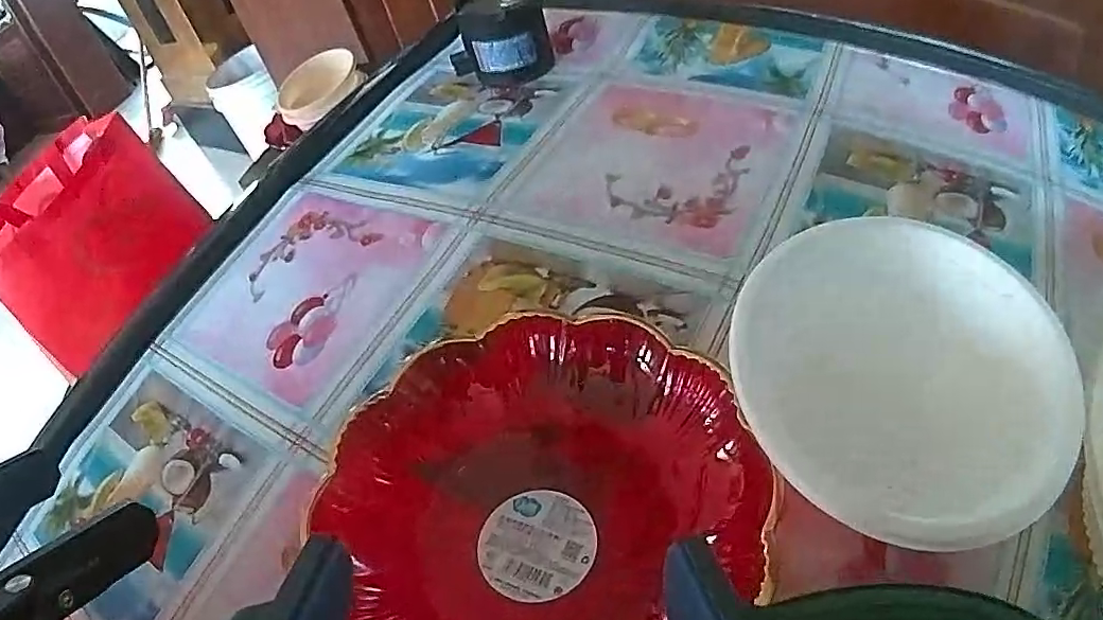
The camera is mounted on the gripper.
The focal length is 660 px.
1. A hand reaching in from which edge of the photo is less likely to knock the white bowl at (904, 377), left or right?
left
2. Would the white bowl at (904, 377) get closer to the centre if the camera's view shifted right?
yes
